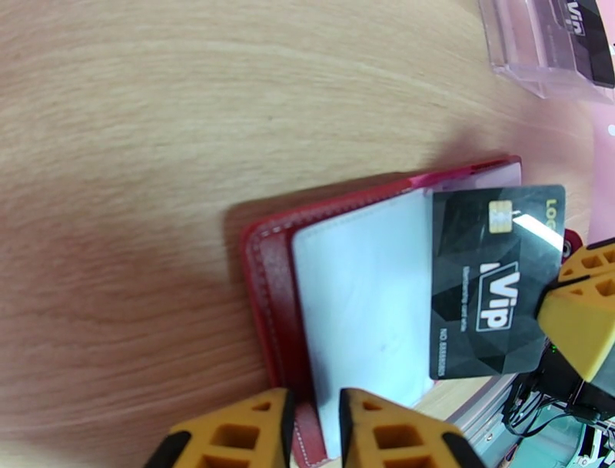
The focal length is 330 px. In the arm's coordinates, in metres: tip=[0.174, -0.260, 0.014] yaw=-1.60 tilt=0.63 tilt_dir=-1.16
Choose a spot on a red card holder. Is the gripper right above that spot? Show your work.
Red card holder: at (265, 239)
Where the gripper would land: (311, 394)
Error right in the picture ≈ -0.011 m
Error up in the picture ≈ 0.050 m
Picture right, in the arm's axes = (cos(yaw), sin(yaw)) = (cos(-1.60), sin(-1.60)) = (-0.029, -1.000)
Picture up, in the arm's axes = (-sin(yaw), cos(yaw)) = (1.000, -0.029)
Move = error right × picture right + error up × picture up = -0.011 × (-0.029, -1.000) + 0.050 × (1.000, -0.029) = (0.050, 0.010) m
Goal = tip + move = (0.174, -0.260) + (0.050, 0.010) = (0.224, -0.250) m
Distance to move = √(0.050² + 0.010²) = 0.051 m
Lined up (within 0.02 m)? 0.051 ≥ 0.02, so no
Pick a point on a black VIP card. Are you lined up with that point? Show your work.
Black VIP card: at (498, 238)
Where the gripper would land: (311, 394)
Error right in the picture ≈ 0.065 m
Error up in the picture ≈ 0.046 m
Picture right, in the arm's axes = (cos(yaw), sin(yaw)) = (cos(-1.60), sin(-1.60)) = (-0.029, -1.000)
Picture up, in the arm's axes = (-sin(yaw), cos(yaw)) = (1.000, -0.029)
Move = error right × picture right + error up × picture up = 0.065 × (-0.029, -1.000) + 0.046 × (1.000, -0.029) = (0.044, -0.066) m
Goal = tip + move = (0.174, -0.260) + (0.044, -0.066) = (0.218, -0.326) m
Distance to move = √(0.044² + (-0.066)²) = 0.079 m
Lined up (within 0.02 m)? 0.079 ≥ 0.02, so no
